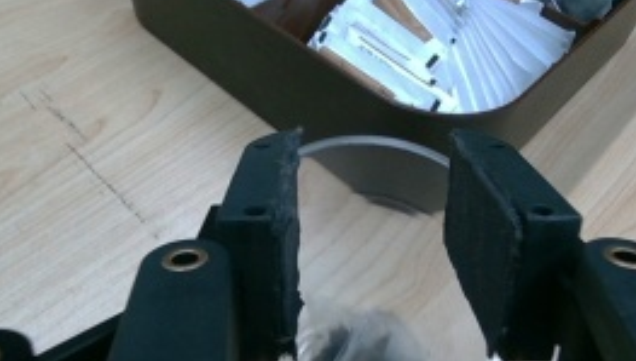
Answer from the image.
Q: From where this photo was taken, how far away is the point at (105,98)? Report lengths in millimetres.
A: 281
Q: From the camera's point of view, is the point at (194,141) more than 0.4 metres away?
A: no
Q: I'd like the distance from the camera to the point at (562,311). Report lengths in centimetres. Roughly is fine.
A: 8
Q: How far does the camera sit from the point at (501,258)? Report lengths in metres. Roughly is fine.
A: 0.08
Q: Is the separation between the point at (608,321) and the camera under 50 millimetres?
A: no
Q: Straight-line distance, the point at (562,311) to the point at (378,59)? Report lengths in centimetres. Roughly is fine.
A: 19
